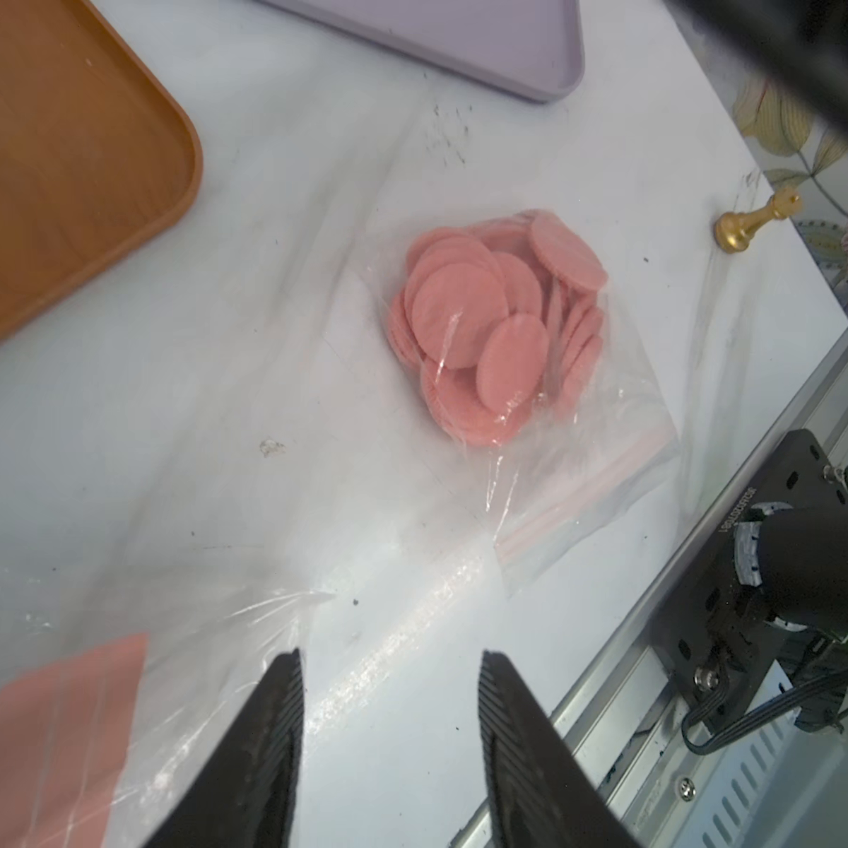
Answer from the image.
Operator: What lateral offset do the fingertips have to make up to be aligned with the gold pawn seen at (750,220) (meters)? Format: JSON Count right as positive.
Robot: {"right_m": 0.252}
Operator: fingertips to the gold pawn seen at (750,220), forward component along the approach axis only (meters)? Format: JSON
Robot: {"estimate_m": 0.293}
